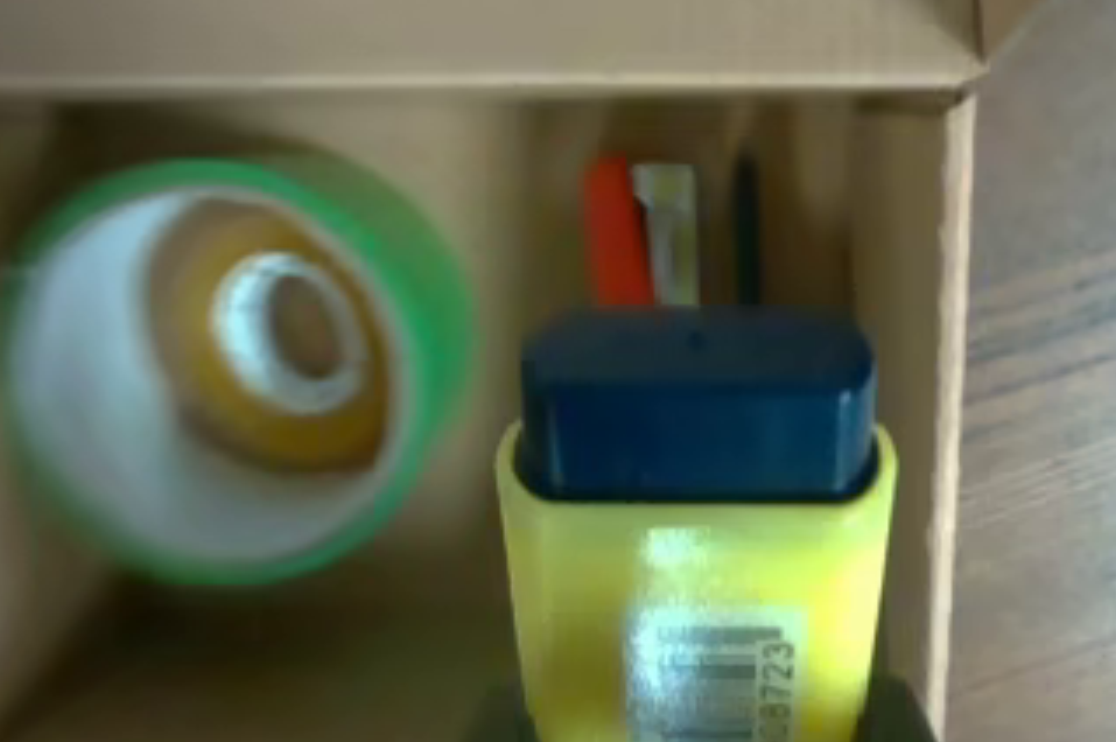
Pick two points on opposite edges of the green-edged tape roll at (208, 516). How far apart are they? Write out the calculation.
Actual size: about 9.1 cm
Edge pixels: (234, 162), (234, 582)
Size in the image = 582 - 162 = 420 px
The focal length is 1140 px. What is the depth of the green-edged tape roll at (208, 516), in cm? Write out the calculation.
Distance from the camera = focal length * actual size / size in the image = 1140 * 9.1 / 420 = 24.7 cm
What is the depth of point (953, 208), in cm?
17.7
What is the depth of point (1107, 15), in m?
0.27
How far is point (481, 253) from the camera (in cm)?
27.9
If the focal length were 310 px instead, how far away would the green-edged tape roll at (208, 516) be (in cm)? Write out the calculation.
Distance from the camera = focal length * actual size / size in the image = 310 * 9.1 / 420 = 6.7 cm
